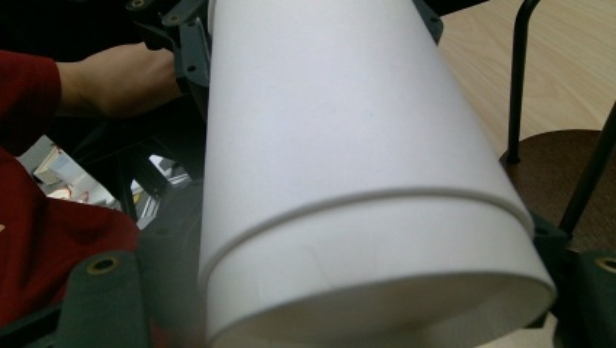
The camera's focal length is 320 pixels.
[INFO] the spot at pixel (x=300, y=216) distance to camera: 4.5 centimetres
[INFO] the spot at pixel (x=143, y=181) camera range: 147.2 centimetres
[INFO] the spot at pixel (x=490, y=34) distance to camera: 38.0 centimetres
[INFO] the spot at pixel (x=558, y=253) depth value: 6.7 centimetres
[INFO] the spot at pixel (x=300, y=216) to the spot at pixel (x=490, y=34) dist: 43.9 centimetres
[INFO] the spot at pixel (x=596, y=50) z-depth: 30.0 centimetres
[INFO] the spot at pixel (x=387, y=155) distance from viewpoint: 4.8 centimetres
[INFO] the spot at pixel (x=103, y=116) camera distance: 39.4 centimetres
